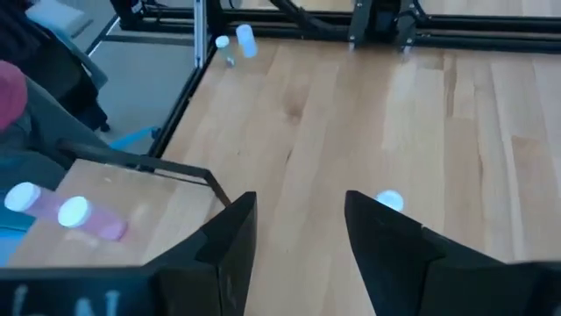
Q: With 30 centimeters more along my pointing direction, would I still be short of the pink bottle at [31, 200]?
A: No
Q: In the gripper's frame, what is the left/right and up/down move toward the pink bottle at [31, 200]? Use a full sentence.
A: Move the gripper 24.6 centimeters to the left and 7.8 centimeters down.
